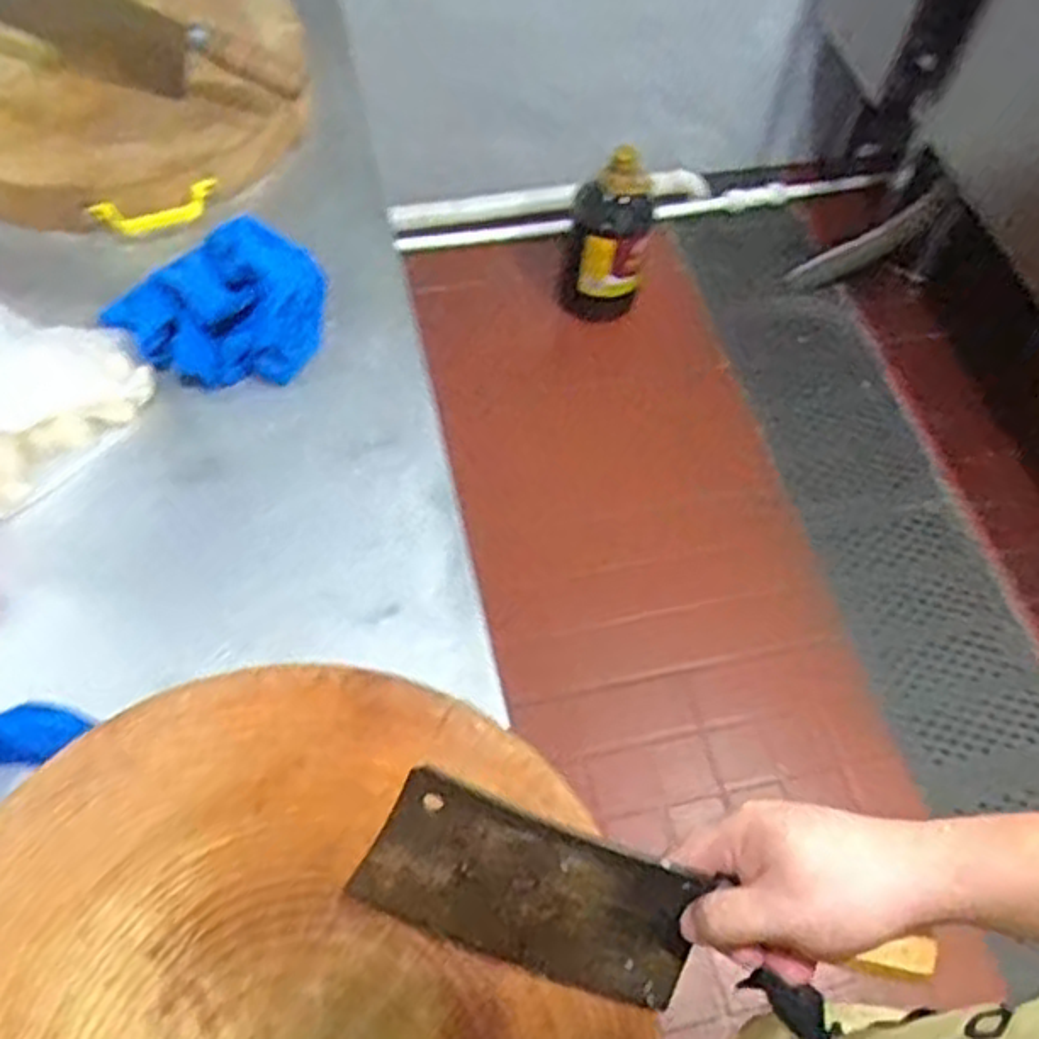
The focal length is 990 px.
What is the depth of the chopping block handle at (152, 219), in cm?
89.4
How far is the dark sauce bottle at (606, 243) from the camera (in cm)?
182.8
